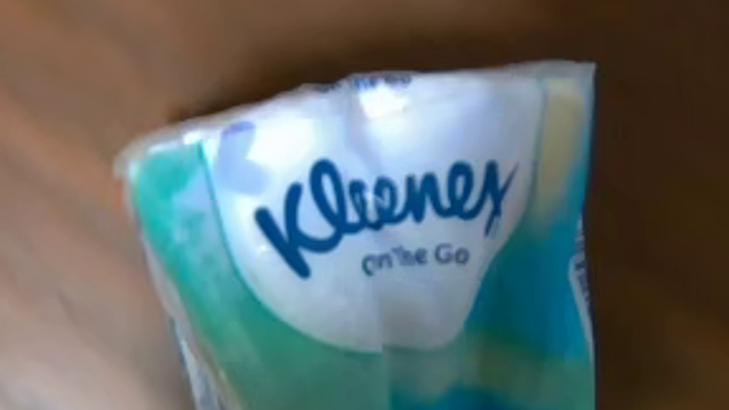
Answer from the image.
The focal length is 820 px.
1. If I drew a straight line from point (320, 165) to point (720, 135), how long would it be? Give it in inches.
2.6
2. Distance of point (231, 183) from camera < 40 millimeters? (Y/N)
N
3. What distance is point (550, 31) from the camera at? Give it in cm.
11.6
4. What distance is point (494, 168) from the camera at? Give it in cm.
9.1
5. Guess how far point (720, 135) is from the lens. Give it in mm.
119
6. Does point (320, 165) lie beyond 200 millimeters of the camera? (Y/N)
N
